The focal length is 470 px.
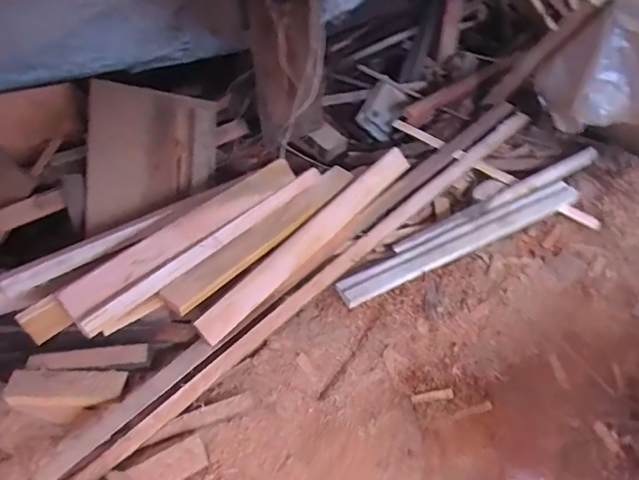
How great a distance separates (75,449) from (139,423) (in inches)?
6.70

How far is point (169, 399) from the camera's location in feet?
4.457

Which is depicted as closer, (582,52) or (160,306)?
(160,306)

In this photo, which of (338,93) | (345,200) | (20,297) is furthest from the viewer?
(338,93)

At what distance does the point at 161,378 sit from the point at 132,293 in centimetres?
28.5

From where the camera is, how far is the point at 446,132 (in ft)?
7.179

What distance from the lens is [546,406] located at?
54.22 inches

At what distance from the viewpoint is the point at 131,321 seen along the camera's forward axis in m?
1.366

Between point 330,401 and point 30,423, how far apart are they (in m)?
0.874

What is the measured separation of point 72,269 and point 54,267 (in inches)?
1.92

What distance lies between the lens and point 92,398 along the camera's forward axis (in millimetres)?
1383

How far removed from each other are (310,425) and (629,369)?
106.3cm

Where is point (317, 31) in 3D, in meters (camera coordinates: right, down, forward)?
(-0.008, -0.709, 1.589)

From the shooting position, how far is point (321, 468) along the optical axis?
1.273 m

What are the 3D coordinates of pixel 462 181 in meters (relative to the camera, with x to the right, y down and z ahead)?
(0.585, -0.239, 1.918)

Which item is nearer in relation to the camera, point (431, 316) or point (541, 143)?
point (431, 316)

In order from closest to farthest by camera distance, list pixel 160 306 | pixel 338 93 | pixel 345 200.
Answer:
pixel 160 306 < pixel 345 200 < pixel 338 93

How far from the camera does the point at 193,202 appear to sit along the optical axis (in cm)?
149.9

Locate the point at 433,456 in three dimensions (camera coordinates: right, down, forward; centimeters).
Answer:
(31.3, 59.3, 128.3)

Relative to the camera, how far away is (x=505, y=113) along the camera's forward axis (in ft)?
7.122

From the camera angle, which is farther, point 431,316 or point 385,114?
point 385,114

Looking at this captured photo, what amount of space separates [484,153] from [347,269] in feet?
2.810

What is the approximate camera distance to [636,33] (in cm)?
172.1
